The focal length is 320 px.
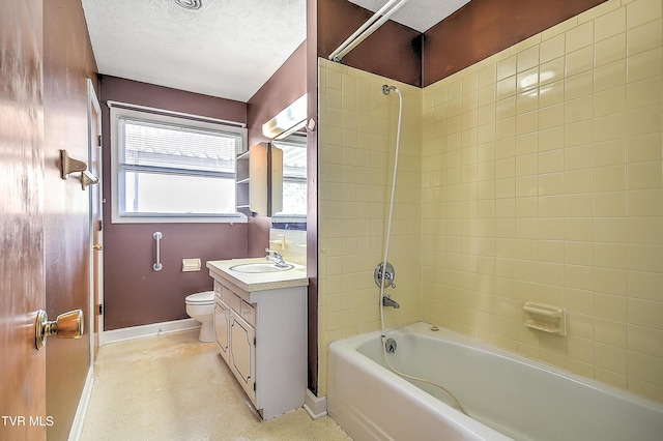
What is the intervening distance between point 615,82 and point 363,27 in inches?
45.9

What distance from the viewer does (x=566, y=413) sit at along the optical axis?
4.75 ft

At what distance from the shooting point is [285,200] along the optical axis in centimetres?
272

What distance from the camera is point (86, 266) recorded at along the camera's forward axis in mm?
2068

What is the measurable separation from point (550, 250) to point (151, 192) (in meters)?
3.32

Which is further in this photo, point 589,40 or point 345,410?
point 345,410

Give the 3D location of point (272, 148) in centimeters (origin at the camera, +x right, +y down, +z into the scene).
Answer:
(-51, -63, 279)

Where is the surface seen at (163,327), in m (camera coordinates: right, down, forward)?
(-1.69, 1.07, 3.22)

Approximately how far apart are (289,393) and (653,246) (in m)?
1.92

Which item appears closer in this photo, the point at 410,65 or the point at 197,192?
the point at 410,65

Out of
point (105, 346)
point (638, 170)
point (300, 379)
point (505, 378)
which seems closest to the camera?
point (638, 170)

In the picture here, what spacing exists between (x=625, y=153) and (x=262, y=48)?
240 centimetres

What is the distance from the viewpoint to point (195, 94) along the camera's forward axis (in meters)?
3.38

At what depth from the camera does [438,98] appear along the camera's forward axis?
86.1 inches

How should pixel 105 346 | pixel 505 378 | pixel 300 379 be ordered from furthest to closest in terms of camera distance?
1. pixel 105 346
2. pixel 300 379
3. pixel 505 378

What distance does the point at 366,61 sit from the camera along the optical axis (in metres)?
2.09

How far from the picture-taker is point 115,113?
3004mm

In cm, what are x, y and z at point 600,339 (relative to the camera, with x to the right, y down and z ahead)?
(120, 53, 143)

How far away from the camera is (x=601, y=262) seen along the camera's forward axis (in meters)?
1.42

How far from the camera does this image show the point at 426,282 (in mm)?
2273

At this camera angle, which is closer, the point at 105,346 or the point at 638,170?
the point at 638,170

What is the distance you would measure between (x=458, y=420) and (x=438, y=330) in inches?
37.5

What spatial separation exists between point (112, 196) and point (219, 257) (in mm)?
1149
